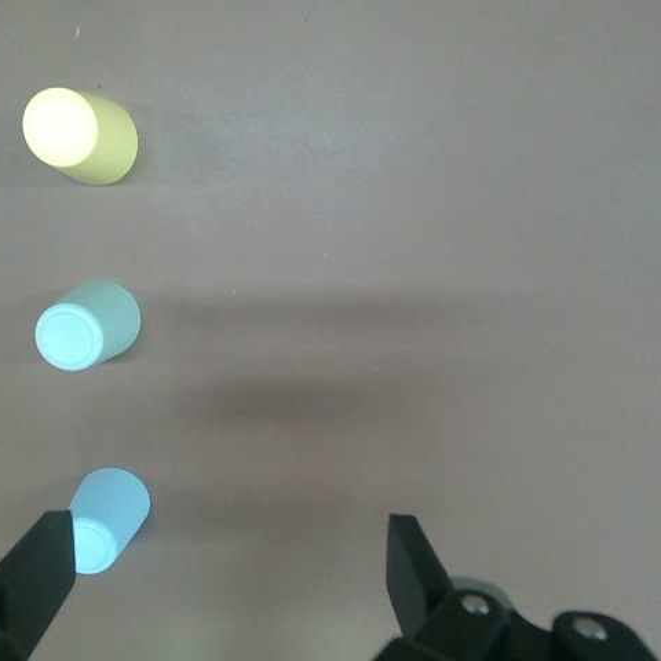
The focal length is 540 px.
[INFO] remaining gripper advance to the blue cup at (92, 324) (centimetres): 27
[INFO] pre-approach gripper alignment for the blue cup at (92, 324) (centimetres; count left and up as positive): [+13, +4]
[INFO] gripper advance to level with the yellow cup at (77, 131) (centimetres): 25
[INFO] tool-frame planar gripper move to the yellow cup at (77, 131) (centimetres; count left and up as positive): [+13, +18]
